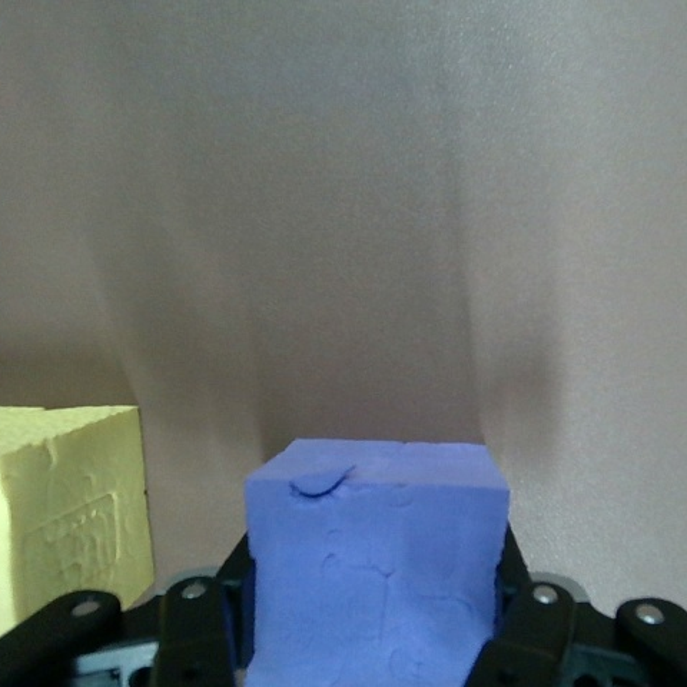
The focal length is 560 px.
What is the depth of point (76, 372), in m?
0.184
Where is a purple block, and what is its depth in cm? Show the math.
Pixel: (377, 536)
Endpoints: (258, 563), (497, 563)
Apparent span = 497 - 258 = 239 px
Actual span ≈ 5.4 cm
Distance = focal length · actual span / apparent span = 560 · 5.4 / 239 = 12.7 cm
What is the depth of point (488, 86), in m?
0.167
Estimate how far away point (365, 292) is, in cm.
17.6
